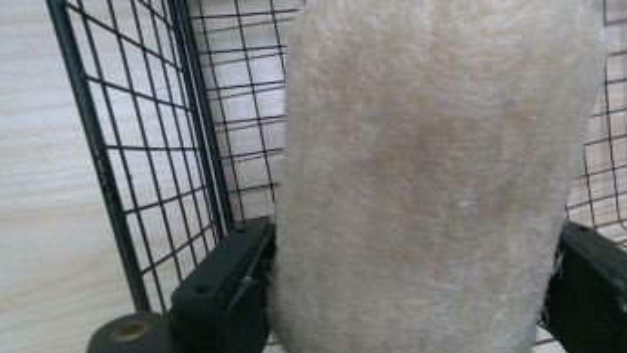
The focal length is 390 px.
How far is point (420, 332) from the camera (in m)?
0.070
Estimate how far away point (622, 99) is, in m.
0.184
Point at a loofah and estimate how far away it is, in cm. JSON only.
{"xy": [442, 88], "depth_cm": 5.8}
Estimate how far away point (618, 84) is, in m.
0.182
